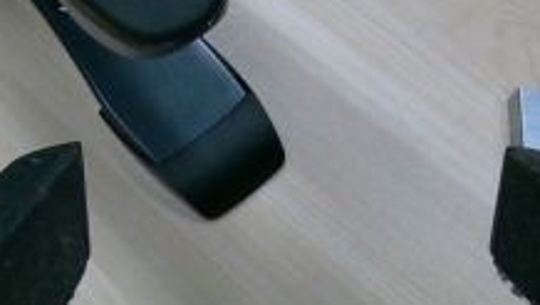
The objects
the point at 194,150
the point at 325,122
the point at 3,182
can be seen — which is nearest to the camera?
the point at 3,182

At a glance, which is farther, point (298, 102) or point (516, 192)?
point (298, 102)

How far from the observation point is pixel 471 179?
20.2 cm

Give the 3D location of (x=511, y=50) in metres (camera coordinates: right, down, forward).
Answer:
(0.097, -0.041, 0.221)

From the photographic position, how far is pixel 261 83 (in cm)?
21.6

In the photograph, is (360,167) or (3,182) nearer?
(3,182)

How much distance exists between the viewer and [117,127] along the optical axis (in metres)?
0.195

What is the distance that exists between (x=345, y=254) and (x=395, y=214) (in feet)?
0.077

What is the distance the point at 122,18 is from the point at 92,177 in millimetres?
106

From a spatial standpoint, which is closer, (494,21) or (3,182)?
(3,182)

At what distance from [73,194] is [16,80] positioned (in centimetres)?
15.1

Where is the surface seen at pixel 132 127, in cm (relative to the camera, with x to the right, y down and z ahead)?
(-5.0, -0.9, 19.3)

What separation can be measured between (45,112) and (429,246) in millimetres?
156

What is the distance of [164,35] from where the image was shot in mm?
110

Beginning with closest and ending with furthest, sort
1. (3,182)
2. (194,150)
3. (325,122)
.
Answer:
1. (3,182)
2. (194,150)
3. (325,122)

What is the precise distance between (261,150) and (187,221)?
0.038 m

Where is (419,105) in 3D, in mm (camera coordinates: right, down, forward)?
(58, -18, 213)

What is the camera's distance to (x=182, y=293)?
188 mm

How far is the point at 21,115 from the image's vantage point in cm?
21.2

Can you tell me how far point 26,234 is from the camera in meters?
0.072

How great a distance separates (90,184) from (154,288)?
4.7 cm

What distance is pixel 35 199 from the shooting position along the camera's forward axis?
0.248 ft

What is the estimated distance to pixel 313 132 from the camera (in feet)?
0.685
